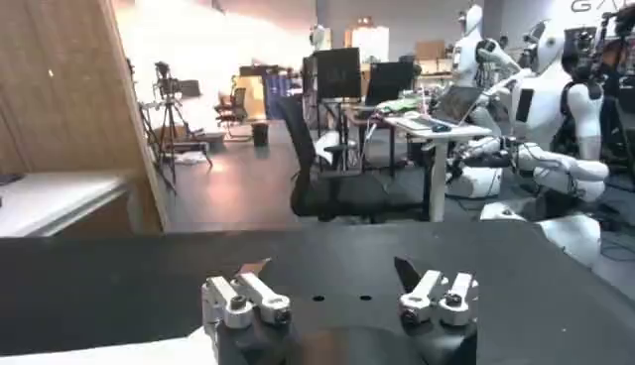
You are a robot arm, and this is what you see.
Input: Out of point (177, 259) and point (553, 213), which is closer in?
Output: point (177, 259)
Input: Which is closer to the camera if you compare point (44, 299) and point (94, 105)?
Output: point (44, 299)
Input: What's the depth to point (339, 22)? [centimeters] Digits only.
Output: 589.2
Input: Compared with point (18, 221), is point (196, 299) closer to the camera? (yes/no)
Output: yes
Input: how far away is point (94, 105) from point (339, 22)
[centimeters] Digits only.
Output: 542.8
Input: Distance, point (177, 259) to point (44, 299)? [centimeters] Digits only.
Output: 20.4
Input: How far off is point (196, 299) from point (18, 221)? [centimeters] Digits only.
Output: 71.3
